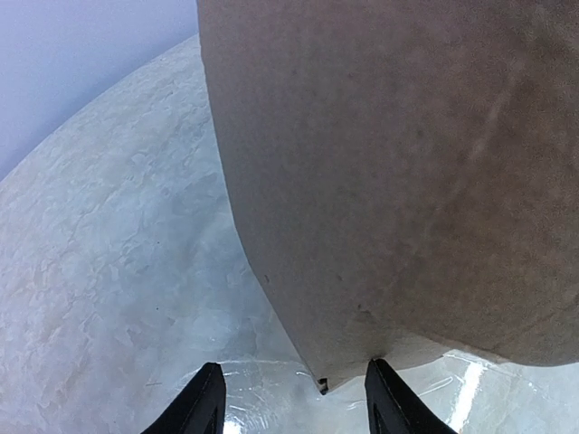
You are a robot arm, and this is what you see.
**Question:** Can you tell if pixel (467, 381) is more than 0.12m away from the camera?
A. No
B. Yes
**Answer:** B

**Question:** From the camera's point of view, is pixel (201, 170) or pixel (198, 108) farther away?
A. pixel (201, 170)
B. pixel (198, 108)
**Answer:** B

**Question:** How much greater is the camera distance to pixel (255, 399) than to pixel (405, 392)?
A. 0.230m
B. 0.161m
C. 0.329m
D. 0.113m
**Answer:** D

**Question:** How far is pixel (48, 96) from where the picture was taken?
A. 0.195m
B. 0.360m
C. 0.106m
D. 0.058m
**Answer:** B

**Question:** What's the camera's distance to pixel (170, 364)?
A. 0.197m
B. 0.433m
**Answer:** A

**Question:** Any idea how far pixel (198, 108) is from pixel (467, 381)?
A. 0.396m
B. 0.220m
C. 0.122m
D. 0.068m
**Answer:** A

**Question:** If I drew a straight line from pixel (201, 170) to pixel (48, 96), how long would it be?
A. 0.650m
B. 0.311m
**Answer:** B

